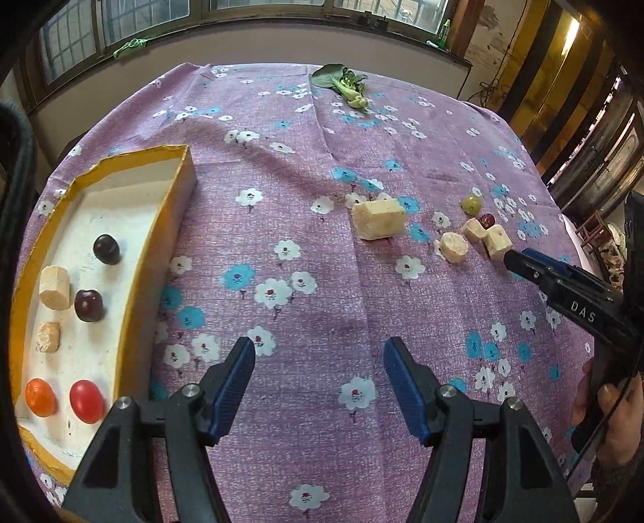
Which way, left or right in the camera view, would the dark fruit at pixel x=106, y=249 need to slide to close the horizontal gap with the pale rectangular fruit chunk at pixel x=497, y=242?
right

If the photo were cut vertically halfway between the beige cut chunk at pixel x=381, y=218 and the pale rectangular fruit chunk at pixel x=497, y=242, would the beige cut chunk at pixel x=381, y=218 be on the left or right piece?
left

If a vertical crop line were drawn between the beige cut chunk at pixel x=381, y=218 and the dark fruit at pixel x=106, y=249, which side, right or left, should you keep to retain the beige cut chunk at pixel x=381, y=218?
right

